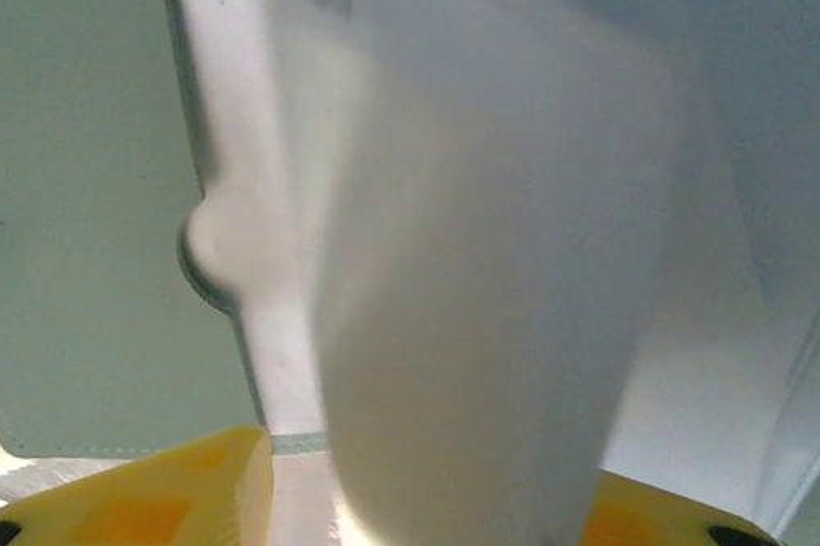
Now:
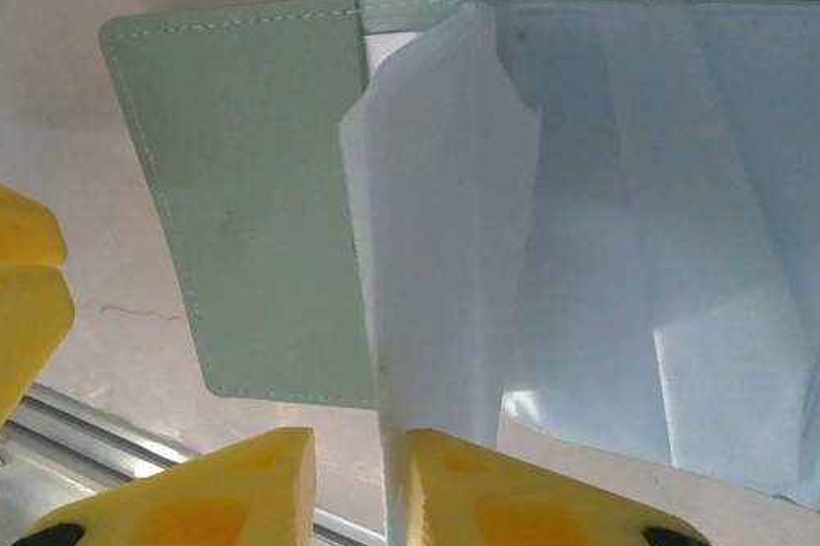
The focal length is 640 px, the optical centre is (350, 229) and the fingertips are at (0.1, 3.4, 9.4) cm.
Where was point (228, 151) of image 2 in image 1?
out of view
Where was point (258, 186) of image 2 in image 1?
[39, 180]
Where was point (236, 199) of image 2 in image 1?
[7, 203]
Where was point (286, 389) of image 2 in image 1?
[109, 443]
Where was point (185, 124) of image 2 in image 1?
out of view
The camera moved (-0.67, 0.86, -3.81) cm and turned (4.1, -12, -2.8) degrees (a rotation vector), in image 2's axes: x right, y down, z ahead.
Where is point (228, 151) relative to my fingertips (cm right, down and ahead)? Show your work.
Match in image 1: out of view, so can't triangulate
Estimated depth ≈ 15.1 cm
Right of the camera = (x - centre x) * depth / focal length = (228 - 350) * 15.1 / 640 = -2.9 cm
Down from the camera = (y - centre y) * depth / focal length = (151 - 229) * 15.1 / 640 = -1.8 cm
From the fingertips = (right, down, depth) - fingertips = (-2.9, -1.8, 15.1) - (0.1, 3.4, 9.4) = (-3.0, -5.2, 5.7) cm
Between the fingers? no
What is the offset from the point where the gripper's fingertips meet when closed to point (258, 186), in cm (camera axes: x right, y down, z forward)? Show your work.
Match in image 1: (39, 180)
Lens distortion: small
Without the rotation = (39, 180) rotated by (-4.1, 12, 2.8) degrees = (194, 217)
Disparity in x = 194 - 258 = -64 px
Pixels from centre = 194 - 350 = -156 px
Depth = (focal length * move right - pixels from centre * move ahead) / disparity = (640 * (-0.67) - (-156) * (-3.81)) / (-64) = (-428.8 - 594.36) / (-64) = -1023.16 / (-64) = 16.0 cm
Right of the camera = (x - centre x) * depth / focal length = (258 - 350) * 16.0 / 640 = -2.3 cm
Down from the camera = (y - centre y) * depth / focal length = (186 - 229) * 16.0 / 640 = -1.1 cm
From the fingertips = (right, down, depth) - fingertips = (-2.3, -1.1, 16.0) - (0.1, 3.4, 9.4) = (-2.4, -4.5, 6.6) cm
Between the fingers? no
